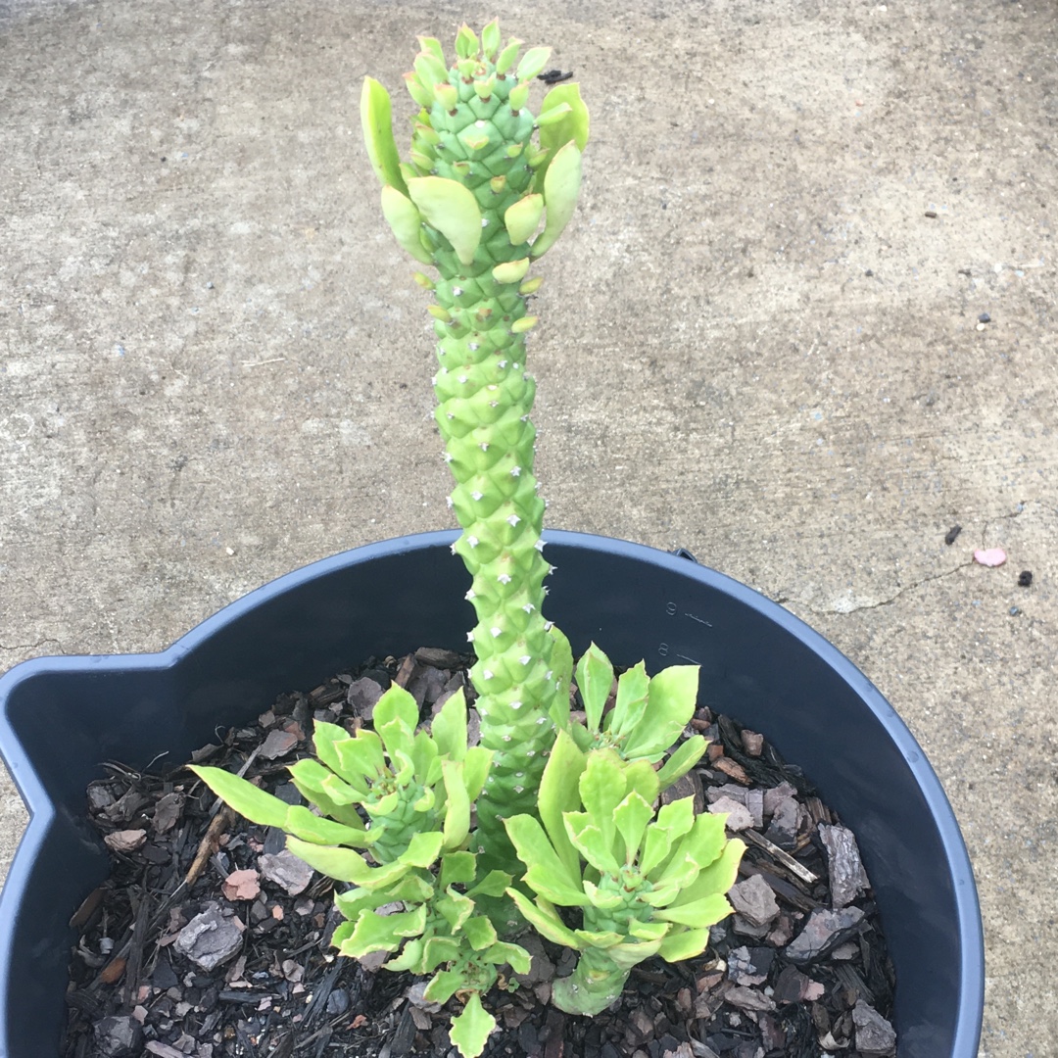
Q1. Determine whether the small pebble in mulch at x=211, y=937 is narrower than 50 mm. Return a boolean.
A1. True

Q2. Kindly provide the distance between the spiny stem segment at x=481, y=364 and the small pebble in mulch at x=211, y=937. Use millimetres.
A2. 262

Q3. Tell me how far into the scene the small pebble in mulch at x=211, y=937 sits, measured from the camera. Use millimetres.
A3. 545

